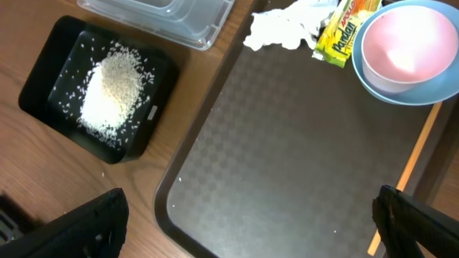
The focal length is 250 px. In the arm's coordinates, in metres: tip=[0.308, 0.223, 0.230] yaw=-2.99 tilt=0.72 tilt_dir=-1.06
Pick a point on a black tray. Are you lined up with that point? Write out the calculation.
Black tray: pixel (296, 145)
Going straight down, the gripper lands at: (303, 186)
Gap right in the picture: about -0.005 m
Gap up in the picture: about 0.052 m
Picture right, in the arm's axes = (cos(yaw), sin(yaw)) = (cos(-2.99), sin(-2.99)) = (-0.989, -0.151)
Picture up, in the arm's axes = (-sin(yaw), cos(yaw)) = (0.151, -0.989)
Move = gap right * picture right + gap up * picture up = -0.005 * (-0.989, -0.151) + 0.052 * (0.151, -0.989) = (0.013, -0.051) m
Target = tip + move = (0.308, 0.223) + (0.013, -0.051) = (0.321, 0.172) m
Distance to move = sqrt(0.013^2 + (-0.051)^2) = 0.053 m
Lined up (within 0.02 m)? 0.053 >= 0.02, so no
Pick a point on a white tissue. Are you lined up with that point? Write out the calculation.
White tissue: pixel (289, 25)
Going straight down, the gripper lands at: (303, 186)
Gap right in the picture: about -0.005 m
Gap up in the picture: about 0.210 m
Picture right, in the arm's axes = (cos(yaw), sin(yaw)) = (cos(-2.99), sin(-2.99)) = (-0.989, -0.151)
Picture up, in the arm's axes = (-sin(yaw), cos(yaw)) = (0.151, -0.989)
Move = gap right * picture right + gap up * picture up = -0.005 * (-0.989, -0.151) + 0.210 * (0.151, -0.989) = (0.037, -0.207) m
Target = tip + move = (0.308, 0.223) + (0.037, -0.207) = (0.345, 0.016) m
Distance to move = sqrt(0.037^2 + (-0.207)^2) = 0.210 m
Lined up (within 0.02 m)? 0.210 >= 0.02, so no
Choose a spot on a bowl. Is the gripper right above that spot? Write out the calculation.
Bowl: pixel (410, 40)
Going straight down, the gripper lands at: (303, 186)
Gap right in the picture: about 0.113 m
Gap up in the picture: about 0.138 m
Picture right, in the arm's axes = (cos(yaw), sin(yaw)) = (cos(-2.99), sin(-2.99)) = (-0.989, -0.151)
Picture up, in the arm's axes = (-sin(yaw), cos(yaw)) = (0.151, -0.989)
Move = gap right * picture right + gap up * picture up = 0.113 * (-0.989, -0.151) + 0.138 * (0.151, -0.989) = (-0.091, -0.154) m
Target = tip + move = (0.308, 0.223) + (-0.091, -0.154) = (0.217, 0.069) m
Distance to move = sqrt((-0.091)^2 + (-0.154)^2) = 0.179 m
Lined up (within 0.02 m)? 0.179 >= 0.02, so no
